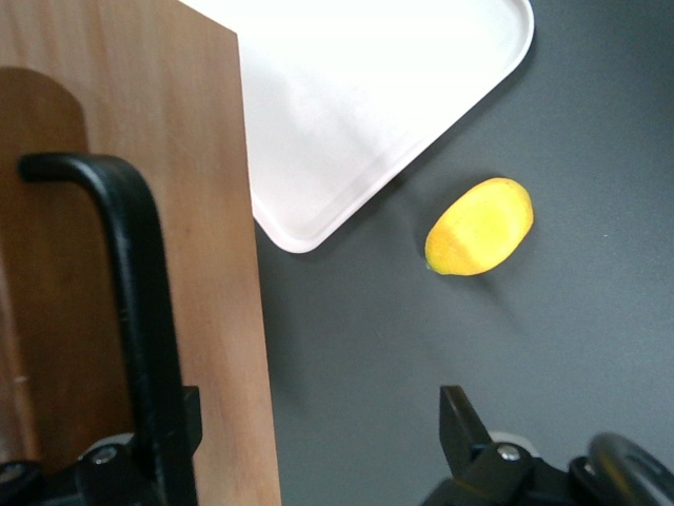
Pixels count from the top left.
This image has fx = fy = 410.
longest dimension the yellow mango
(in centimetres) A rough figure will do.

~8 cm

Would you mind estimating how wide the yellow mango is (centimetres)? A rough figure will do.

~5 cm

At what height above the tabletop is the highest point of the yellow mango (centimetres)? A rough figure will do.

~4 cm

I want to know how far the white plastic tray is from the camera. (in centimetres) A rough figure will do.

~34 cm

